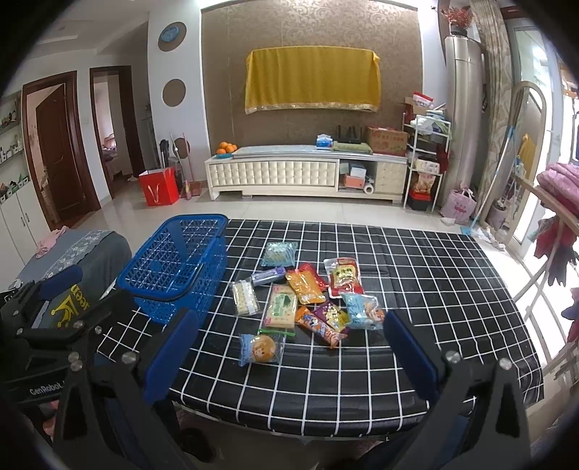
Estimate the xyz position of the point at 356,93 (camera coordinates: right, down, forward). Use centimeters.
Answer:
(56.9, -131.2, 151.3)

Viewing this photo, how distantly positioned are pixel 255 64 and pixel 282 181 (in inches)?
44.50

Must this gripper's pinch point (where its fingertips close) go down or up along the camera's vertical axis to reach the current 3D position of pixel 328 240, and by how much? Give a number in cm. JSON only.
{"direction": "up", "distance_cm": 5.1}

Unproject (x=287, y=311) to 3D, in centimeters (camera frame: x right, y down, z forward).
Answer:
(-0.5, 12.7, 41.9)

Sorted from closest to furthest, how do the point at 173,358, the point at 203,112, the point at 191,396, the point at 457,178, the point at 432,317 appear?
the point at 173,358, the point at 191,396, the point at 432,317, the point at 457,178, the point at 203,112

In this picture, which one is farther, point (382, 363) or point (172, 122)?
point (172, 122)

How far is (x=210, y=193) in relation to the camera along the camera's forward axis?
193.9 centimetres

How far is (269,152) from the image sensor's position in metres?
1.691

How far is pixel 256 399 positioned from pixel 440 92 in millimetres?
2506

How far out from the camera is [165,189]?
1867 millimetres

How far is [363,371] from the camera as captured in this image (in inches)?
12.47

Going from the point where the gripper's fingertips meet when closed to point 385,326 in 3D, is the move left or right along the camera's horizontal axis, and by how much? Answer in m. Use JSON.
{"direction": "right", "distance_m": 0.049}

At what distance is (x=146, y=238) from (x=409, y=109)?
2456 mm

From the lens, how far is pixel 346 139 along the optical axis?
1.753 m

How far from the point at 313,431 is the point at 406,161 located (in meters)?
1.887

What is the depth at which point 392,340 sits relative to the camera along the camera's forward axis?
96mm

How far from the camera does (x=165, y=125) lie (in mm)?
1855

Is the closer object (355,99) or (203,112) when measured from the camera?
(355,99)

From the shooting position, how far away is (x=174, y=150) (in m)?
1.961

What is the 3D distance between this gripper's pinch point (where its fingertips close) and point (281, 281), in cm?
38.1

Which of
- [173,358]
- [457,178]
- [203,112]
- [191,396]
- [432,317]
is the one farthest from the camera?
[203,112]

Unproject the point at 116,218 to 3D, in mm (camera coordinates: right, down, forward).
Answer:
(-1915, -307, 1873)

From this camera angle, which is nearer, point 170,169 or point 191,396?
point 191,396

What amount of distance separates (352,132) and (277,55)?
981 mm

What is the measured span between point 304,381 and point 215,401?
0.150 m

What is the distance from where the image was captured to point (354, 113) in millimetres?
1679

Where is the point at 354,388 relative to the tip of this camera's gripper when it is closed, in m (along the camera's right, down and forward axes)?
(0.102, 0.193, 0.164)
